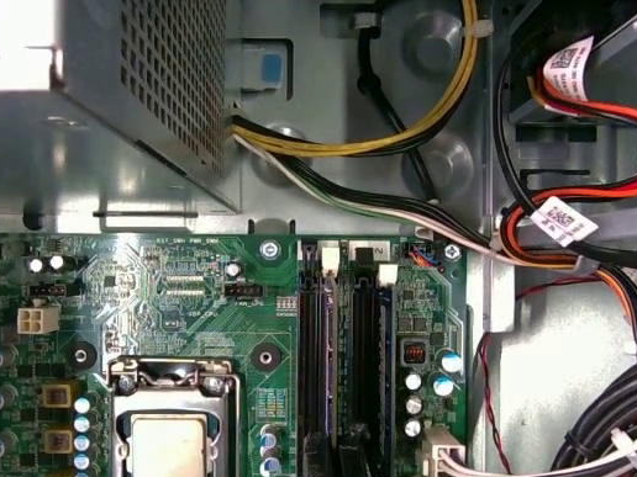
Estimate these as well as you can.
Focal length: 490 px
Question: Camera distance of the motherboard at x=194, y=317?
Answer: Approximately 193 mm.

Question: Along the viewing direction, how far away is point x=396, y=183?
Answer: I'd estimate 207 mm.

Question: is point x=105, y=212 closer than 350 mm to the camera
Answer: Yes

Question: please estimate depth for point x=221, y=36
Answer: The camera is 164 mm from point x=221, y=36.

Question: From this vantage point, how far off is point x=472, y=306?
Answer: I'd say 204 mm.

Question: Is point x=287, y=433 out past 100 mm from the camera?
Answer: Yes

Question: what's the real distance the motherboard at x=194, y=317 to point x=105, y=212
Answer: About 57 mm, straight-line.

